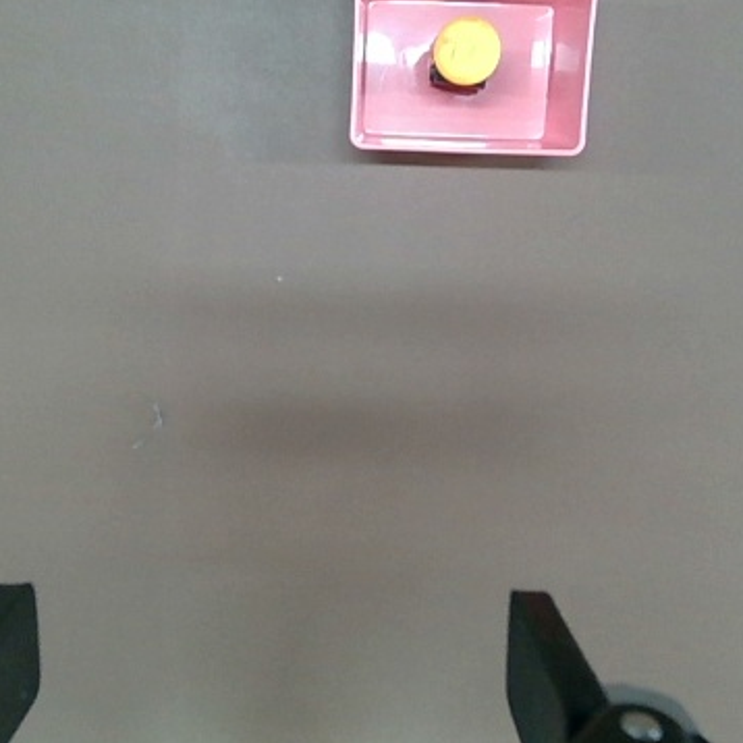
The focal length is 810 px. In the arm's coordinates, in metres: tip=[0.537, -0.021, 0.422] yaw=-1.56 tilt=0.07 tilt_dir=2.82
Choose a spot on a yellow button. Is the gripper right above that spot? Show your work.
Yellow button: at (468, 46)
Where the gripper would land: (325, 297)
Gap right in the image ≈ 0.088 m
Gap up in the image ≈ 0.160 m
Image right, in the arm's axes = (cos(yaw), sin(yaw)) = (cos(-1.56), sin(-1.56)) = (0.011, -1.000)
Image up, in the arm's axes = (-sin(yaw), cos(yaw)) = (1.000, 0.011)
Move = gap right · image right + gap up · image up = 0.088 · (0.011, -1.000) + 0.160 · (1.000, 0.011) = (0.161, -0.086) m
Target = tip + move = (0.537, -0.021) + (0.161, -0.086) = (0.698, -0.107) m
Distance to move = √(0.161² + (-0.086)²) = 0.183 m
Lined up (within 0.02 m)? 0.183 ≥ 0.02, so no
